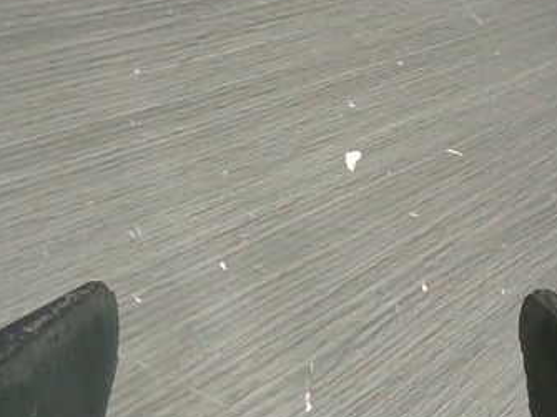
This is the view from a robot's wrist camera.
Camera distance of the surface at (187, 316)? A rough figure will do. Say it as you would aloud.
Answer:
twenty-five centimetres
Distance from the surface at (187, 316) to the surface at (321, 269)? A rough figure will do. Say it as you would aloud.
Answer:
six centimetres
How far from the camera would you say the surface at (333, 349) is? A rough figure will do. Say it as you would aloud.
Answer:
twenty-seven centimetres
Tell me the distance from the camera to the surface at (172, 5). A rough figure will do. Say it as you would aloud.
Answer:
twenty-nine centimetres
Work out how far the surface at (220, 245) is from the camera's viewpoint. A rough figure will do. Say it as you would aloud.
Answer:
twenty-six centimetres
What's the depth to the surface at (300, 328)? A rough figure will do. Say it as you would aloud.
Answer:
twenty-seven centimetres
In the actual world, the surface at (315, 220) is how far from the surface at (220, 245)? A rough figure will do. Say it as you would aloud.
Answer:
four centimetres
Can you tell how far the surface at (315, 220) is from the camera? A rough figure will do. Say it as you would aloud.
Answer:
twenty-nine centimetres
